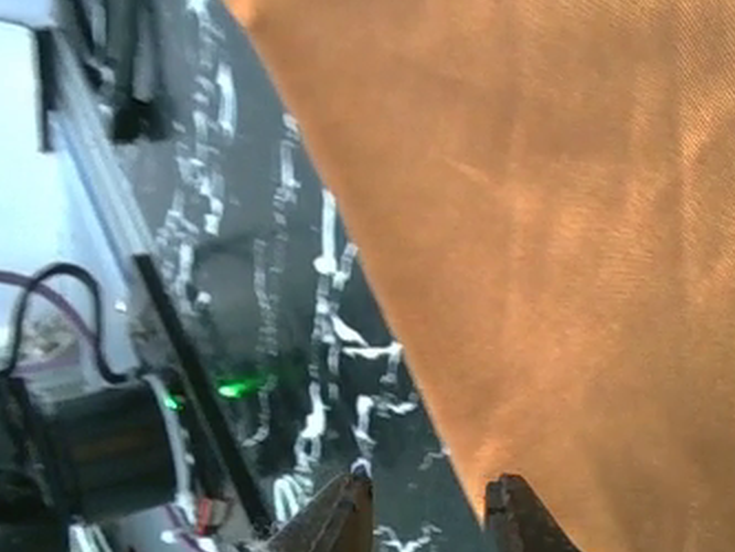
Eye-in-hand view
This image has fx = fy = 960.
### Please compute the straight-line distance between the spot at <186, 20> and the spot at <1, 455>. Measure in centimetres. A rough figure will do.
19 centimetres.

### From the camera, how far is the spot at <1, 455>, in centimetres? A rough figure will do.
40 centimetres.

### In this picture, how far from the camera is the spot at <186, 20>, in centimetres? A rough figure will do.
38 centimetres.

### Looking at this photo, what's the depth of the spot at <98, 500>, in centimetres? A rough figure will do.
43 centimetres.

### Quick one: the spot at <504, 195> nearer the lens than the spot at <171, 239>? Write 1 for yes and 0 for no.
1

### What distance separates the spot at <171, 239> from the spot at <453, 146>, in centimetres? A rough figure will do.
27 centimetres.

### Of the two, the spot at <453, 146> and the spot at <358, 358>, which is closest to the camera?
The spot at <453, 146>.

